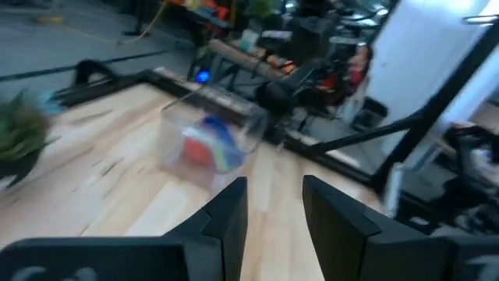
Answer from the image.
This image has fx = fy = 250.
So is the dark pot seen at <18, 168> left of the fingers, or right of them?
left
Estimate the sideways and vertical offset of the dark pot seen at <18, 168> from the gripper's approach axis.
left by 25.9 centimetres, down by 6.0 centimetres
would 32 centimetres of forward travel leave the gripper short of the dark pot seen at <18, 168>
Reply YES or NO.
NO
